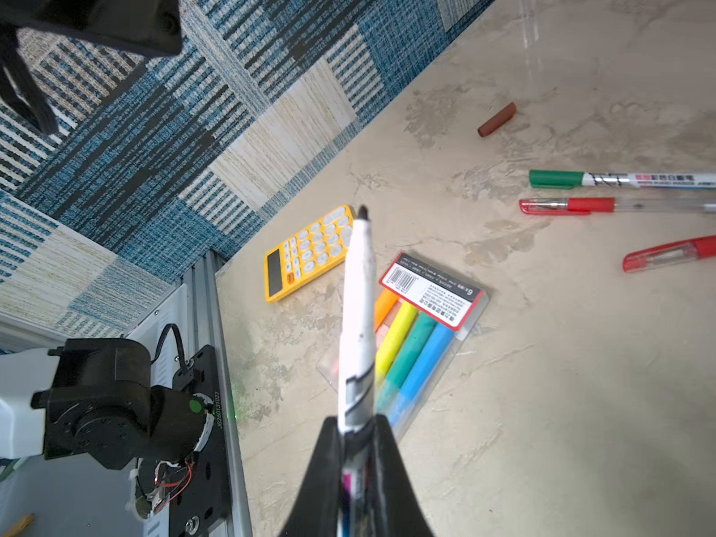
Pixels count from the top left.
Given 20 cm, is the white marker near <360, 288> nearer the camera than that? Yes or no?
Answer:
Yes
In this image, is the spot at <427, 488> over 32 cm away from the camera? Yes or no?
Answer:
No
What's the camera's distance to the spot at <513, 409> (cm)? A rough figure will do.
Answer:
It's roughly 21 cm from the lens.
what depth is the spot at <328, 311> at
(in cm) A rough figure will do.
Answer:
The camera is 34 cm from the spot at <328, 311>.
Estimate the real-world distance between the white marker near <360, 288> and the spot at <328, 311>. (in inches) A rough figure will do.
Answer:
Best guess: 10 in.
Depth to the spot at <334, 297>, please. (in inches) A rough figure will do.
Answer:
I'd say 13 in.
